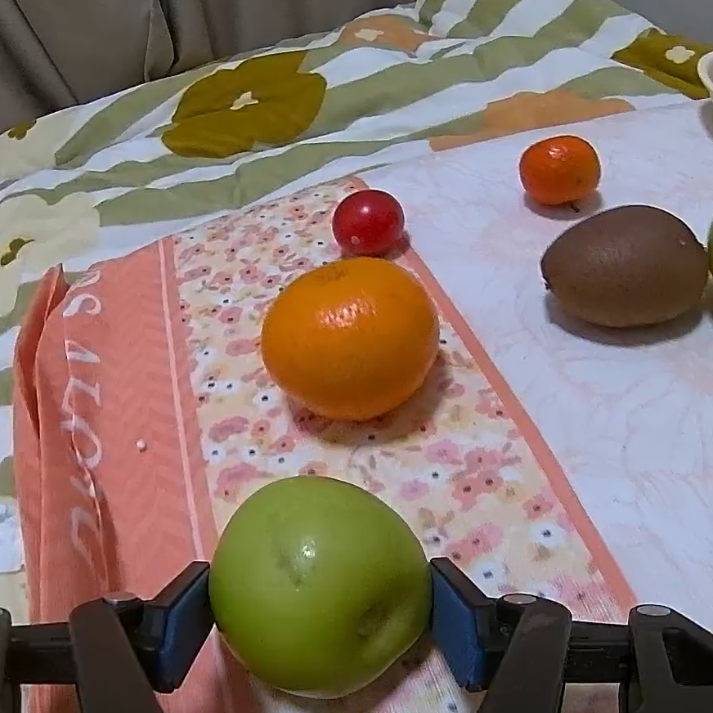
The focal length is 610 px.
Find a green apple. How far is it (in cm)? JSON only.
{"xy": [320, 578], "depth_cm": 11.9}
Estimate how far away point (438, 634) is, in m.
0.130
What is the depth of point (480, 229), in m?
0.258
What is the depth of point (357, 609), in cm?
12.0
